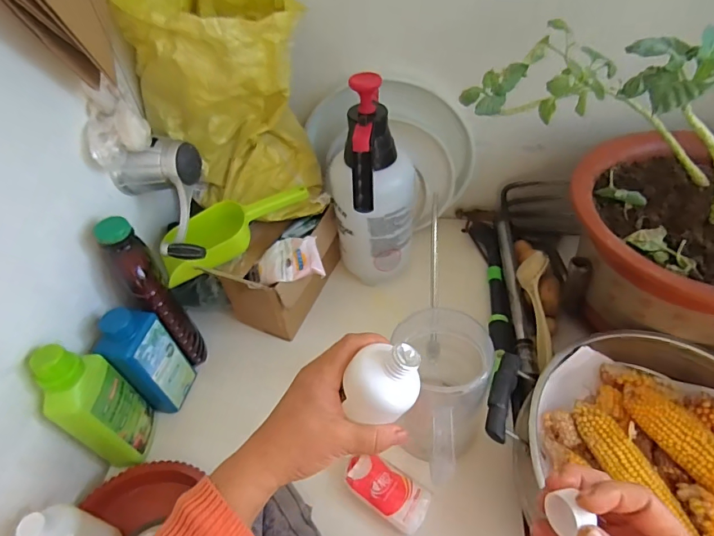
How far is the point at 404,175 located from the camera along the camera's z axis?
0.62 meters

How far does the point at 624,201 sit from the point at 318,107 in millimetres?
468

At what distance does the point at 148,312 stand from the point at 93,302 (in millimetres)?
66

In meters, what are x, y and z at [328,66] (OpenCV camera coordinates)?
(-0.045, -0.316, 0.692)

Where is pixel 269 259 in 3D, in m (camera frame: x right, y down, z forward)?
(-0.123, -0.011, 0.620)

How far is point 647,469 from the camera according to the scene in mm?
461

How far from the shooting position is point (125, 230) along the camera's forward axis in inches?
20.23

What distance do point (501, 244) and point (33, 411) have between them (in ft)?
2.22

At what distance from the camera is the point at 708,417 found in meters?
0.51

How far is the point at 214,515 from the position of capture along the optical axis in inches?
11.82

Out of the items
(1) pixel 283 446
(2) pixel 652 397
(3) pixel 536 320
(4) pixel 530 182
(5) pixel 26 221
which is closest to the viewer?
(1) pixel 283 446

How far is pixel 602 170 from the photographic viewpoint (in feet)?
1.93

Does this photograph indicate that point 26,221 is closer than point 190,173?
Yes

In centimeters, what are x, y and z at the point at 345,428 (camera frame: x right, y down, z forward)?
(-0.8, 12.1, 33.2)

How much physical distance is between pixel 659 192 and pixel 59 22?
66.5 cm

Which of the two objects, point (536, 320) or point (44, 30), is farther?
point (536, 320)

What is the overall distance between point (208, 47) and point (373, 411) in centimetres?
45.6

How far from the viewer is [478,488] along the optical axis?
1.718 feet

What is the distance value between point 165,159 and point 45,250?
17.2 centimetres

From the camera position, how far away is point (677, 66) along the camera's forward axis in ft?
1.16

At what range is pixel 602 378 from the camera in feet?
1.83

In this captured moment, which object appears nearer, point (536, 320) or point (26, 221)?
point (26, 221)

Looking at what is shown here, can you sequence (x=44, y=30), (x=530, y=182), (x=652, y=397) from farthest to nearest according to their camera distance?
(x=530, y=182) > (x=652, y=397) > (x=44, y=30)
